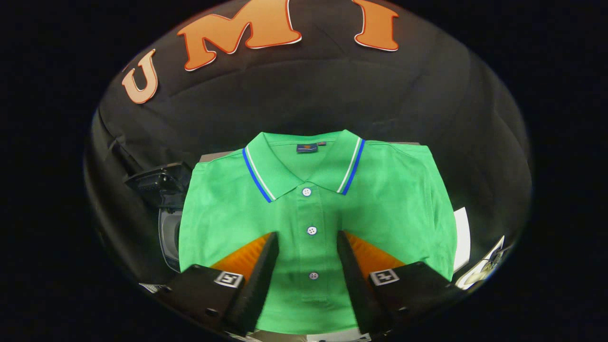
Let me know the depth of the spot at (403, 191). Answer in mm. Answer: Roughly 171 millimetres
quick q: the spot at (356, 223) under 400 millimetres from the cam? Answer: Yep
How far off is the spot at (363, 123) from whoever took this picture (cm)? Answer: Roughly 50.6 centimetres
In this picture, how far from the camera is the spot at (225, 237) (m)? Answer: Roughly 0.143 metres
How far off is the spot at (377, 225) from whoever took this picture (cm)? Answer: Roughly 14.7 centimetres
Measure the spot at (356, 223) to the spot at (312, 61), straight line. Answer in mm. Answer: Roughly 408 millimetres
